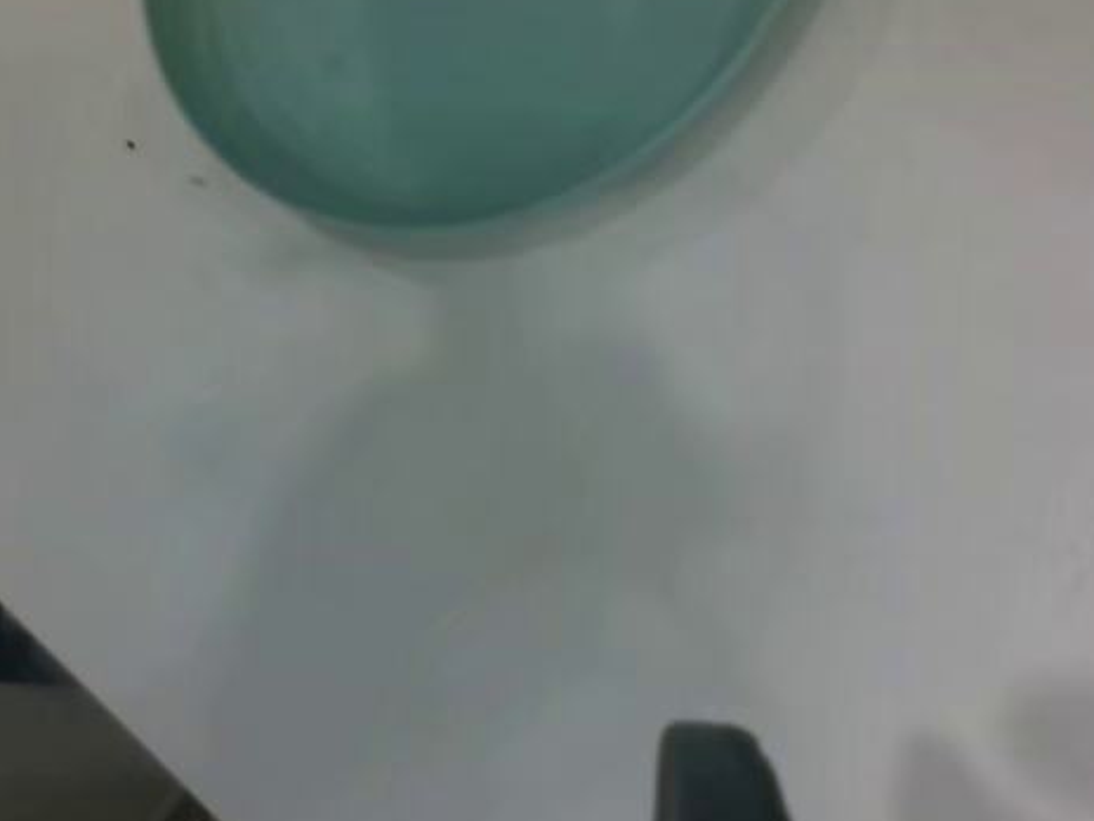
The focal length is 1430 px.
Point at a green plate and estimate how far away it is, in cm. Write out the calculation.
Pixel: (482, 36)
Opposite edges: (163, 76), (769, 76)
Apparent size = 769 - 163 = 606 px
Physical size ≈ 16.9 cm
Depth = focal length × physical size / apparent size = 1430 × 16.9 / 606 = 39.9 cm
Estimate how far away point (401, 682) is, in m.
0.38
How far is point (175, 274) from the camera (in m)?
0.43
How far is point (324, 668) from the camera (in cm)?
39.0
